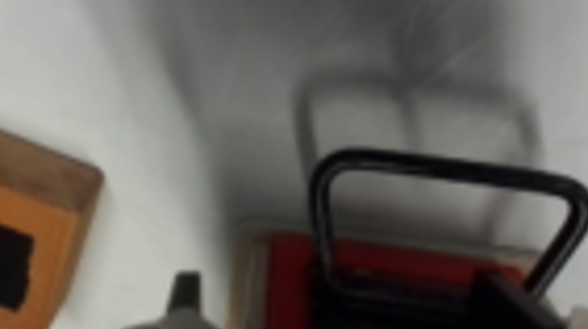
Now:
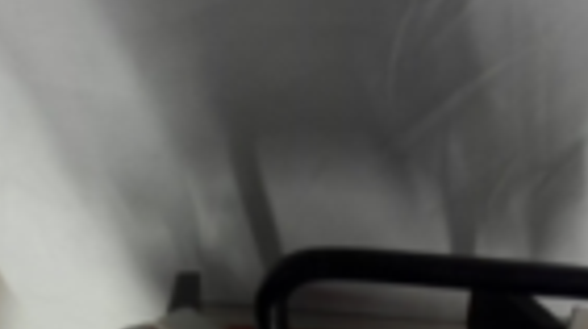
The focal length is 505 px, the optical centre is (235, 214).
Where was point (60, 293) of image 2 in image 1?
[151, 203]
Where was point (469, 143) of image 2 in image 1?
[458, 98]
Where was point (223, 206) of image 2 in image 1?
[280, 137]
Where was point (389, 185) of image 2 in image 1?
[401, 127]
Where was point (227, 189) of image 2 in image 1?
[285, 124]
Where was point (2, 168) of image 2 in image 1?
[126, 101]
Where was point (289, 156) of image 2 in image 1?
[331, 101]
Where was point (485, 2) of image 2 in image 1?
out of view
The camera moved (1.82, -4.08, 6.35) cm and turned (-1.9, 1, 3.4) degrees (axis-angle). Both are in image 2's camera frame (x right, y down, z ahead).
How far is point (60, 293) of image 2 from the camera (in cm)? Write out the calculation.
In image 1: (151, 203)
Lens distortion: small
Without the rotation = (151, 203) rotated by (1.9, -1, -3.4) degrees = (141, 191)
Parallax in y = 191 - 293 = -102 px
Pixels from centre = 191 - 214 = -23 px
Depth = (focal length * move down - pixels from centre * move ahead) / parallax = (505 * (-4.08) - (-23) * 6.35) / (-102) = (-2060.4 - (-146.05)) / (-102) = -1914.35 / (-102) = 18.8 cm
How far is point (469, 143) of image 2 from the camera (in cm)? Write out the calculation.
In image 1: (458, 98)
Lens distortion: small
Without the rotation = (458, 98) rotated by (1.9, -1, -3.4) degrees = (442, 68)
Parallax in y = 68 - 143 = -75 px
Pixels from centre = 68 - 214 = -146 px
Depth = (focal length * move down - pixels from centre * move ahead) / parallax = (505 * (-4.08) - (-146) * 6.35) / (-75) = (-2060.4 - (-927.1)) / (-75) = -1133.3 / (-75) = 15.1 cm
